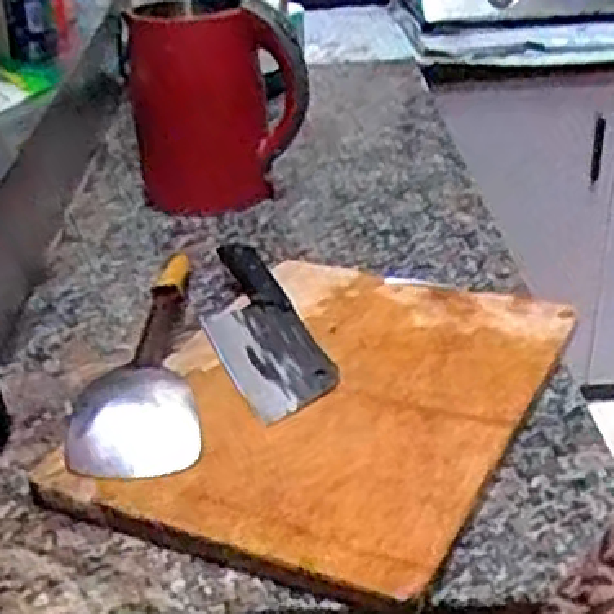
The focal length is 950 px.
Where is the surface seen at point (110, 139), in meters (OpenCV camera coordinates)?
(-0.263, -0.220, 1.305)

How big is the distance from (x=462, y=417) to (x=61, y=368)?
35.3 cm

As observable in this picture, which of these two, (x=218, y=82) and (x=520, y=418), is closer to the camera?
(x=520, y=418)

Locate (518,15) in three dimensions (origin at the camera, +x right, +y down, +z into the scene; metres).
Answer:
(0.370, -0.503, 1.742)

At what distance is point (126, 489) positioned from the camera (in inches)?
24.71

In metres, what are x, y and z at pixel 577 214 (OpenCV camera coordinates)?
(0.481, -0.159, 1.725)

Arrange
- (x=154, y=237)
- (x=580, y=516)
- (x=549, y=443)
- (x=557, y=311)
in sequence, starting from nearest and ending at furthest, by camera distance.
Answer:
1. (x=580, y=516)
2. (x=549, y=443)
3. (x=557, y=311)
4. (x=154, y=237)

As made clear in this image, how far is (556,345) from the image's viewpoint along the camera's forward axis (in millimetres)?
773

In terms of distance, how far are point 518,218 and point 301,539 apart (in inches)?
48.07

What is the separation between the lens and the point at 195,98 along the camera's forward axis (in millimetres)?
1147

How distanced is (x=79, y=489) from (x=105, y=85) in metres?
0.985

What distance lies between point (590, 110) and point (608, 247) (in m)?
0.244

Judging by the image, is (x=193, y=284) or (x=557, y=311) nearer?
(x=557, y=311)

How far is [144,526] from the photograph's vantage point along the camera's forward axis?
607 mm

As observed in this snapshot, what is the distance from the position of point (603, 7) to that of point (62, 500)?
147.5cm

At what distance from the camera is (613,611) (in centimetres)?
35.8

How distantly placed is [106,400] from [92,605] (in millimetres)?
168

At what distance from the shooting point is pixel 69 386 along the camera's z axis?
2.610 feet

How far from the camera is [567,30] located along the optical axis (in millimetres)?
1706

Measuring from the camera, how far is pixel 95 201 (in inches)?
44.79

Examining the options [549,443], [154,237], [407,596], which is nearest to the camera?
[407,596]

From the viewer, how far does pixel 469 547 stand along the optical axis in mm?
594

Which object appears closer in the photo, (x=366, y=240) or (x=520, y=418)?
(x=520, y=418)
